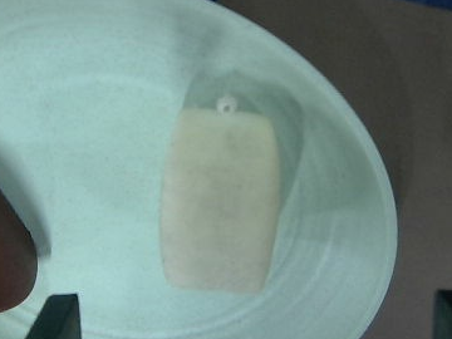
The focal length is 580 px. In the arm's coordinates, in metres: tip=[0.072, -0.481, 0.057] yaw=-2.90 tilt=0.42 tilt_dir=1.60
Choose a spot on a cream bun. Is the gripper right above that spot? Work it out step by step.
Cream bun: pixel (222, 197)
Spot straight below the gripper: (254, 258)
Gap right in the picture ≈ -0.010 m
Gap up in the picture ≈ 0.019 m
Picture right, in the arm's axes = (cos(yaw), sin(yaw)) = (cos(-2.90), sin(-2.90)) = (-0.971, -0.239)
Picture up, in the arm's axes = (-sin(yaw), cos(yaw)) = (0.239, -0.971)
Move = gap right × picture right + gap up × picture up = -0.010 × (-0.971, -0.239) + 0.019 × (0.239, -0.971) = (0.014, -0.016) m
New position = tip + move = (0.072, -0.481) + (0.014, -0.016) = (0.086, -0.497) m
Length of the move = √(0.014² + (-0.016)²) = 0.021 m
Lined up (within 0.02 m)? 0.021 ≥ 0.02, so no
